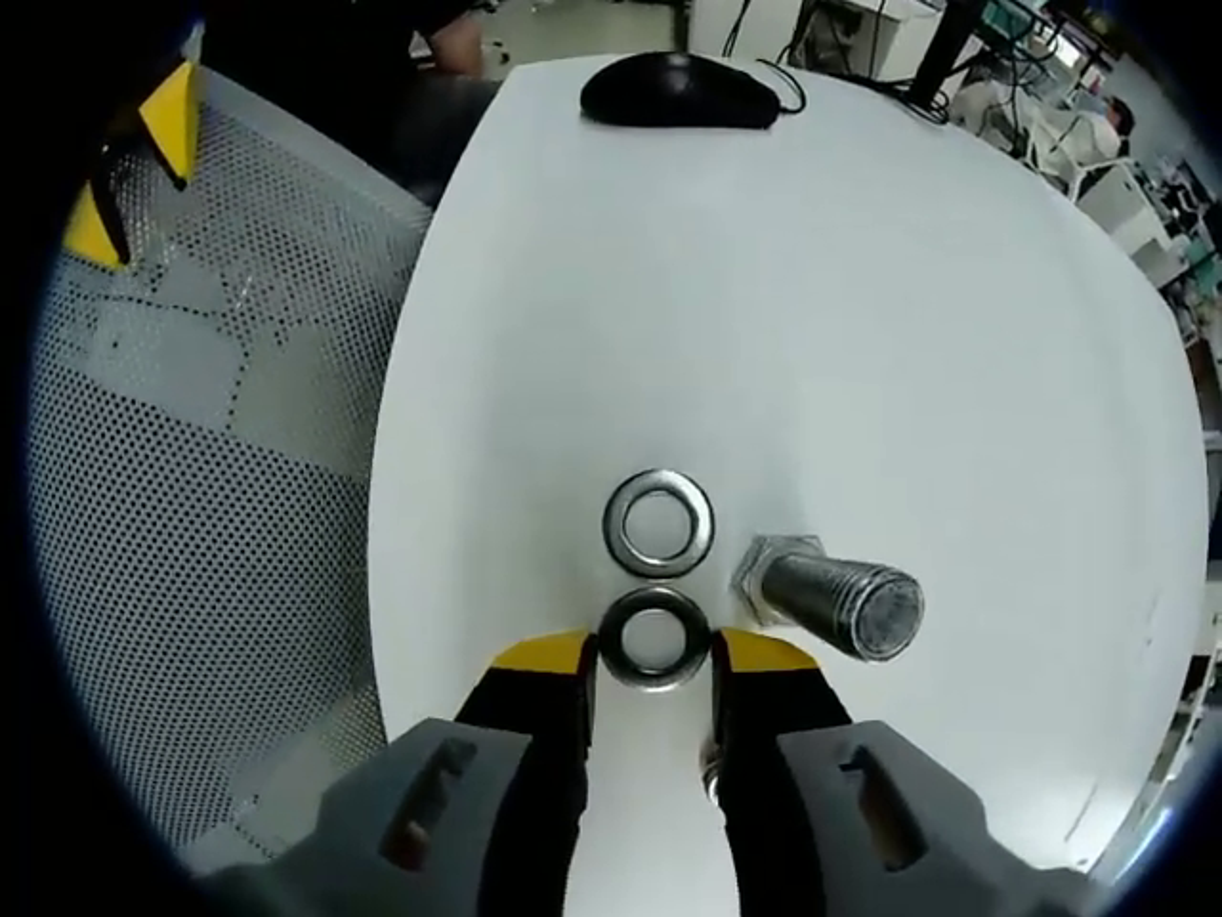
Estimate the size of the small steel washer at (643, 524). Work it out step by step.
Physical size ≈ 3.6 cm
Opposite edges: (604, 524), (713, 524)
Apparent size = 713 − 604 = 109 px
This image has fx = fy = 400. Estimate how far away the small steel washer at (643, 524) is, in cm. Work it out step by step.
Distance from the camera = focal length × physical size / apparent size = 400 × 3.6 / 109 = 13.2 cm
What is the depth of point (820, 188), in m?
0.156
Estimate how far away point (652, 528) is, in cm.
13.0
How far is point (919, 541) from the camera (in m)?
0.125
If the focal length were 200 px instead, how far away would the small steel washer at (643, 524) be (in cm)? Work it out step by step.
Distance from the camera = focal length × physical size / apparent size = 200 × 3.6 / 109 = 6.6 cm
